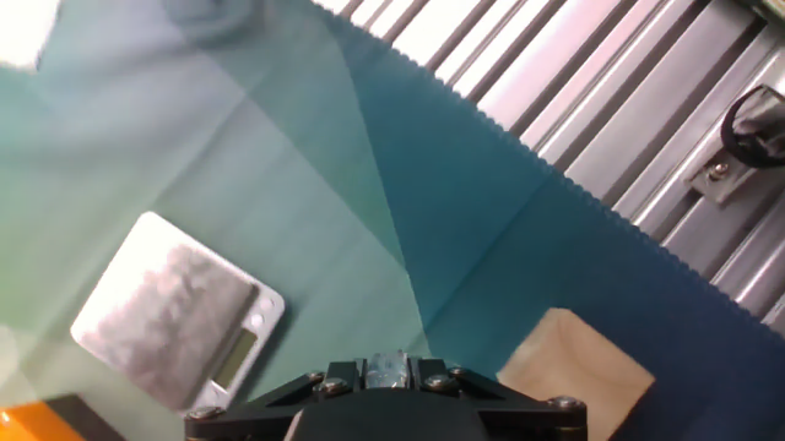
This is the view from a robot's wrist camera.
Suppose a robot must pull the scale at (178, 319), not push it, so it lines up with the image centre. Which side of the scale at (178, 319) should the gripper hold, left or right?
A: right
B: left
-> A
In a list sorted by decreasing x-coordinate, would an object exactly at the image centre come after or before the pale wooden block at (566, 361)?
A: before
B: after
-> B
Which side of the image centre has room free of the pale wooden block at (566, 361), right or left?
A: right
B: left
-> B
